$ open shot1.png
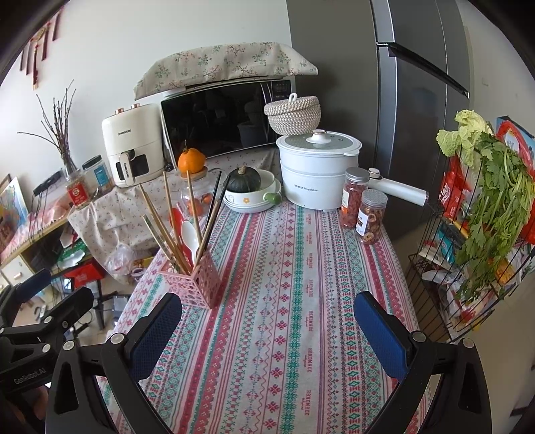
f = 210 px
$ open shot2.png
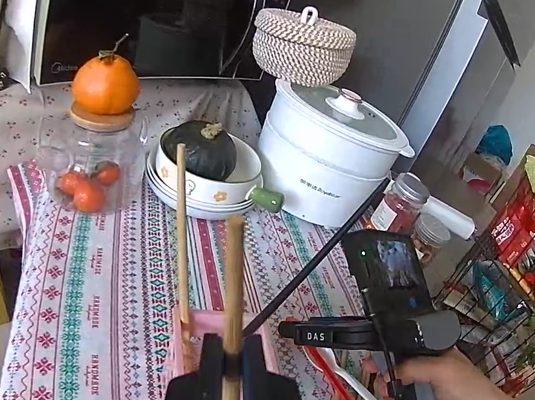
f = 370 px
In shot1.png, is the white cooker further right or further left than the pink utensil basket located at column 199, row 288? Right
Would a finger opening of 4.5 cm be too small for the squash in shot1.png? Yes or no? Yes
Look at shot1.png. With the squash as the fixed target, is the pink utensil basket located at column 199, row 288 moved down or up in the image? Up
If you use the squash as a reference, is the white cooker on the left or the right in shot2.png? Right
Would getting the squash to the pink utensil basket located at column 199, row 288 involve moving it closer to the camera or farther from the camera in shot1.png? Closer
